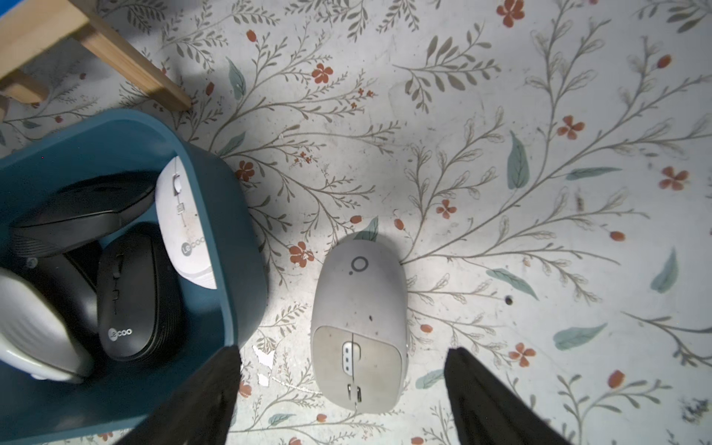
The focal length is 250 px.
I'm curious how wide the grey mouse is. (Unit: cm)
Answer: It measures about 6 cm.
